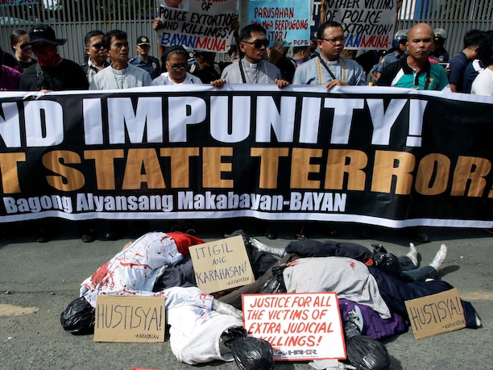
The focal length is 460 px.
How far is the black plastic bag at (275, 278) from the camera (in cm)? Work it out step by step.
Edge pixels: (273, 267), (273, 293)
Real span ≈ 18.3 cm
Apparent span = 293 − 267 = 26 px
Depth = focal length × real span / apparent span = 460 × 18.3 / 26 = 323.8 cm
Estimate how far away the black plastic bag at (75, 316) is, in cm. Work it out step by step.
Edge pixels: (79, 296), (79, 335)
Real span ≈ 26.2 cm
Apparent span = 335 − 296 = 39 px
Depth = focal length × real span / apparent span = 460 × 26.2 / 39 = 309.0 cm
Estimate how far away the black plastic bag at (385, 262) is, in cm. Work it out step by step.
Edge pixels: (372, 251), (402, 273)
Real span ≈ 27.3 cm
Apparent span = √((402 − 372)² + (273 − 251)²) = 37 px
Depth = focal length × real span / apparent span = 460 × 27.3 / 37 = 339.4 cm
